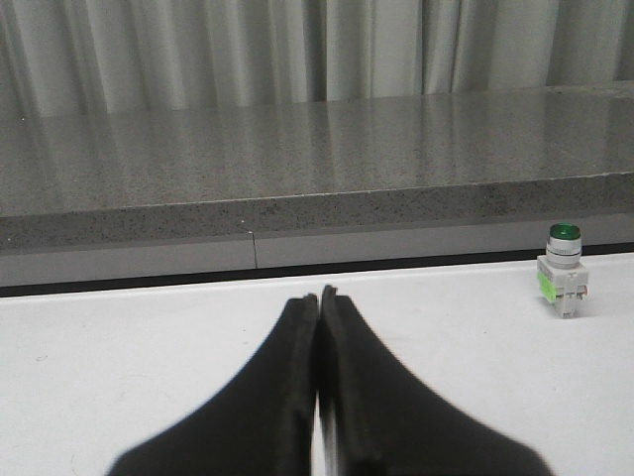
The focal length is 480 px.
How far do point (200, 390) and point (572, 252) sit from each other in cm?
33.2

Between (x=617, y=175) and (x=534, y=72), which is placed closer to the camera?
(x=617, y=175)

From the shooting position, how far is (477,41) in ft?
3.543

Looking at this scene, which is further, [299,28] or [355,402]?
[299,28]

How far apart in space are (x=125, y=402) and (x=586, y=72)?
1195 millimetres

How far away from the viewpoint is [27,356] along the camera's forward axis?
44.6 centimetres

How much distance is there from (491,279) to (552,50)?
2.639 ft

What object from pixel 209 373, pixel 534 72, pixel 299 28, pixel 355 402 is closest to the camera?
pixel 355 402

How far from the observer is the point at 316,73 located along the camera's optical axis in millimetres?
1089

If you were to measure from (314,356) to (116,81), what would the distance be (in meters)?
1.133

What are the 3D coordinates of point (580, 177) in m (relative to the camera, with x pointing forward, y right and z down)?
(0.504, 0.270, -0.040)

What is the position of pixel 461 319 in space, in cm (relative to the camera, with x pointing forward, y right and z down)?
(45.2, 13.3, 9.6)

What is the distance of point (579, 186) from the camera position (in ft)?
1.667

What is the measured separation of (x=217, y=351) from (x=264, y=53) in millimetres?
808

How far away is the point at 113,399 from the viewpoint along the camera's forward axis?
0.386 meters

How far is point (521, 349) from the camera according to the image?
0.408 m

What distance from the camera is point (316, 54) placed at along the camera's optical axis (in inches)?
42.27

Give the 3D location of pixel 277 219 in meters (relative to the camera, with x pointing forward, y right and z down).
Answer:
(0.520, -0.043, 0.004)

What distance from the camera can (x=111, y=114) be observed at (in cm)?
110.1

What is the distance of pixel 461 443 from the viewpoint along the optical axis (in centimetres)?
6.2

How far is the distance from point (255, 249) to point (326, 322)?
442mm

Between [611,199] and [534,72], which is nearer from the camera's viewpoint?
[611,199]

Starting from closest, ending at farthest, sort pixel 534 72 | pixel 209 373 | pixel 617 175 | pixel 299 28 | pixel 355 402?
1. pixel 355 402
2. pixel 209 373
3. pixel 617 175
4. pixel 299 28
5. pixel 534 72
